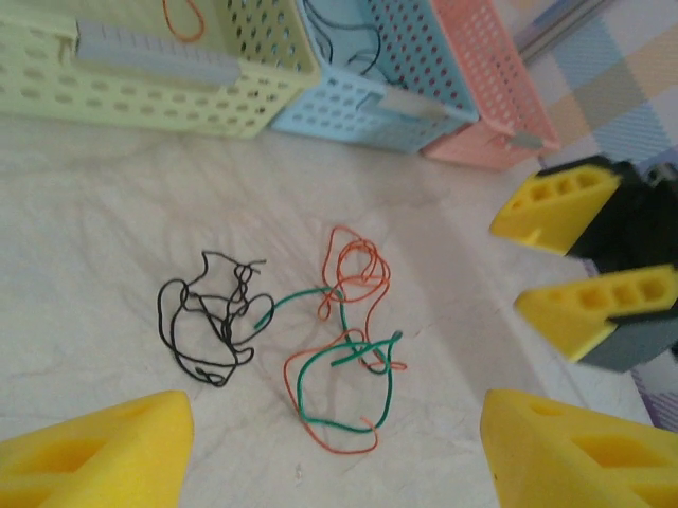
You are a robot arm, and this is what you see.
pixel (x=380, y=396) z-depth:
31 cm
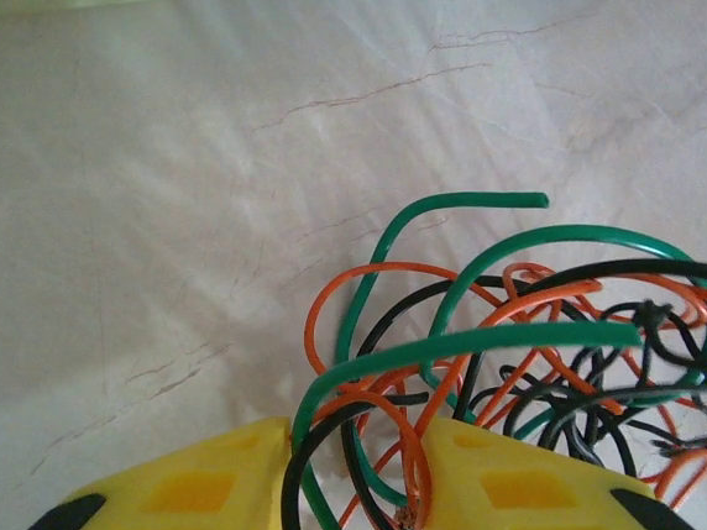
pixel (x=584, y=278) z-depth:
9 cm
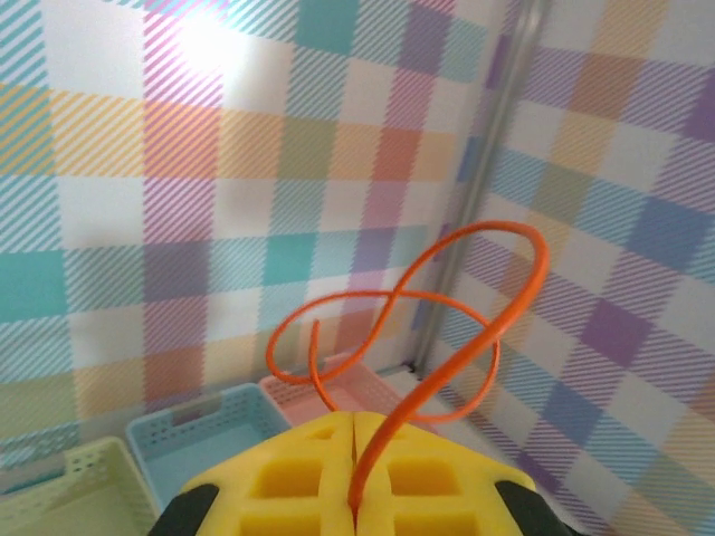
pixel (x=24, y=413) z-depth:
56 cm
